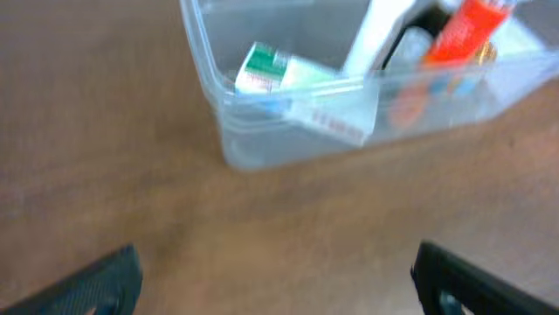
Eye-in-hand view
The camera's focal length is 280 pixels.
(1) up or down, tool frame, gripper line to the orange bottle near (463, 31), how far
Solution: Shift 0.066 m up to line up.
(2) does the gripper's pointing line pass within 0.013 m of the box near (271, 74)
Solution: no
(3) Sideways, where's the container near (262, 144) compared to the fingertips?
Solution: Probably 0.012 m to the left.
(4) Does aligning the hand with the orange bottle near (463, 31) involve moving right?
Solution: yes
